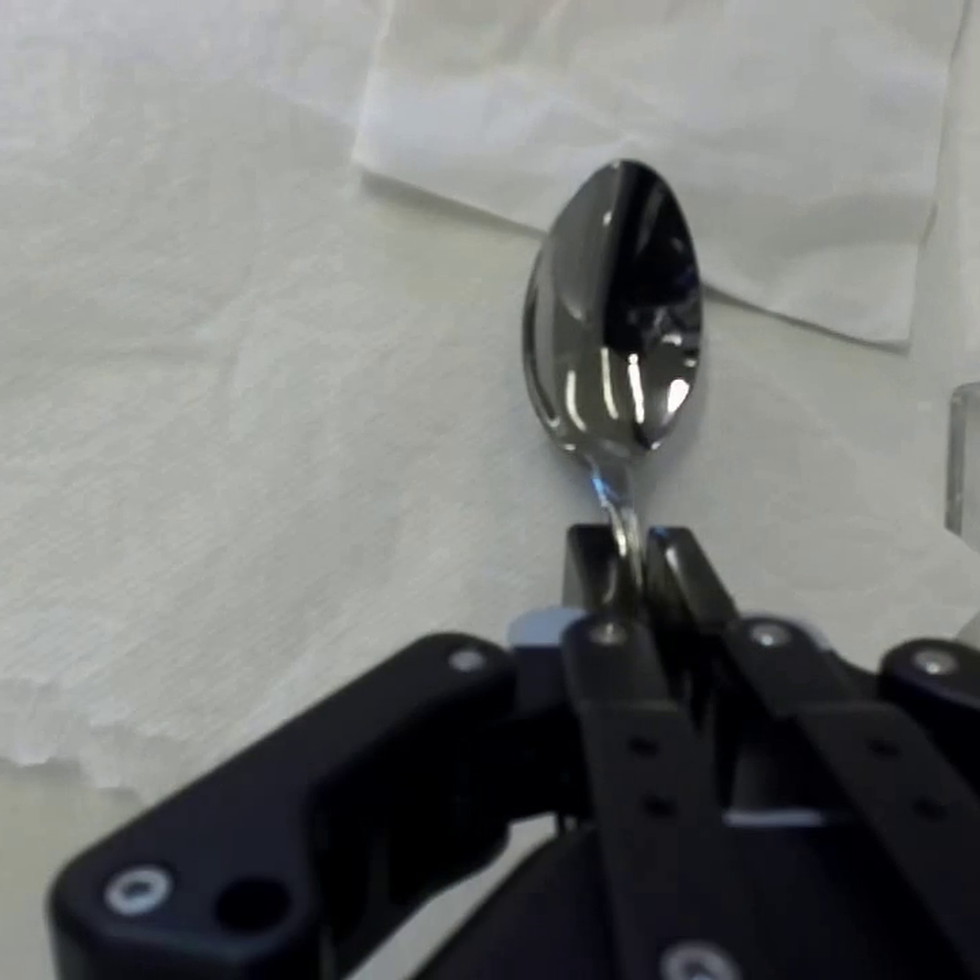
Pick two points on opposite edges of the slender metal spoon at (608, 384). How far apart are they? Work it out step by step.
True span ≈ 3.1 cm
Endpoints: (527, 384), (693, 384)
Span in the image = 693 - 527 = 166 px
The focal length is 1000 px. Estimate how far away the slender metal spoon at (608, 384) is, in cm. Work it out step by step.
Distance = focal length × true span / span in the image = 1000 × 3.1 / 166 = 18.7 cm
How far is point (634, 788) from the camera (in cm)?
9.1
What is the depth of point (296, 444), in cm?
18.0
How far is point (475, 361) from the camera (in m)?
0.19
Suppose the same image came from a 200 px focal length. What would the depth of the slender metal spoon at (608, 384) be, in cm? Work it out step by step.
Distance = focal length × true span / span in the image = 200 × 3.1 / 166 = 3.7 cm
